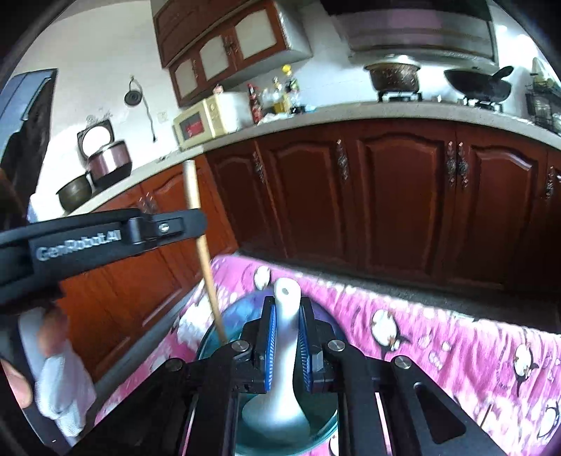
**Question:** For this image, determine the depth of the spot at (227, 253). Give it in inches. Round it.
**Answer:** 55 in

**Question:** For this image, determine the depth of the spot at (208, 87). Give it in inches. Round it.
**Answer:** 44 in

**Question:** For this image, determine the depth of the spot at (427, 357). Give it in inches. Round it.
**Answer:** 7 in

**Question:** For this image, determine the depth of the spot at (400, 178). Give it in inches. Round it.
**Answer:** 26 in

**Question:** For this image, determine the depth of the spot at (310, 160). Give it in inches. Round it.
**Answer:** 32 in

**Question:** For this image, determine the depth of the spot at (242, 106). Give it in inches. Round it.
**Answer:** 48 in

